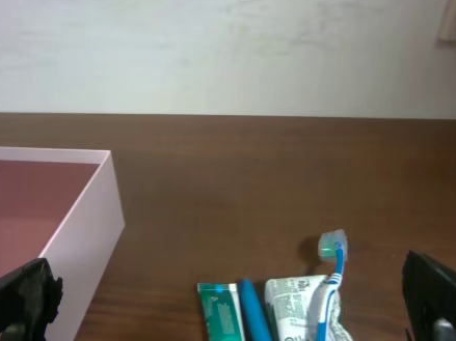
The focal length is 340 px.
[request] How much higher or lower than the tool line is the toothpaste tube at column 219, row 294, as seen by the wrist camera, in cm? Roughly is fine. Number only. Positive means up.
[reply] -15
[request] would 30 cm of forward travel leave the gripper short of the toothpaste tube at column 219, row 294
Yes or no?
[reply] No
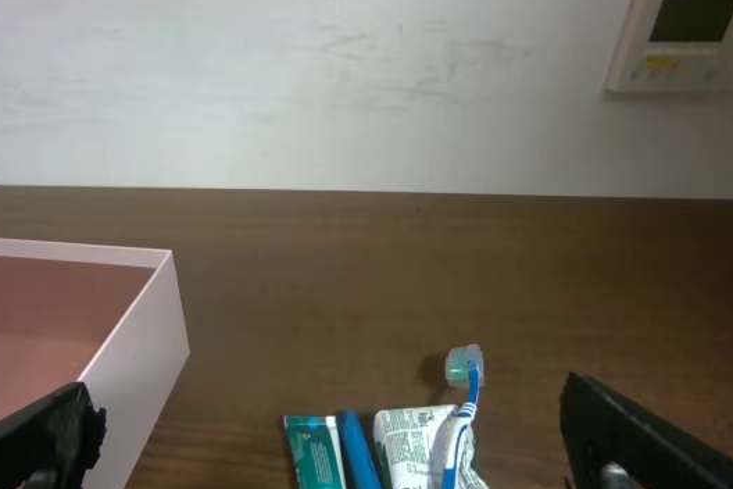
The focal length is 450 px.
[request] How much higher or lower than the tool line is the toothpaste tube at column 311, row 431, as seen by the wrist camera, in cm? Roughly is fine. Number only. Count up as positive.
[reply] -15
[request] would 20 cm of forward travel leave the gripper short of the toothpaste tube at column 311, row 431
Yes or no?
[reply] No
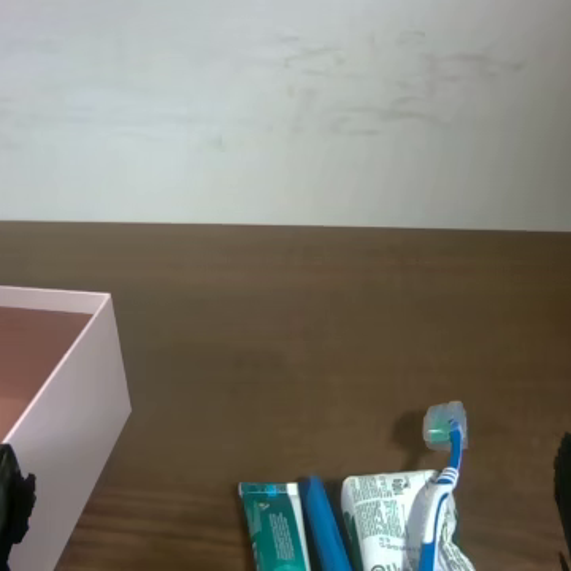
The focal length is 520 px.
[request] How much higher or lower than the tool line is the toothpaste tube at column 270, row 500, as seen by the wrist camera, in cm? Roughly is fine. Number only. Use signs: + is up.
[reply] -15
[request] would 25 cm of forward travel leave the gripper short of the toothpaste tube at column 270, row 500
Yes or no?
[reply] No
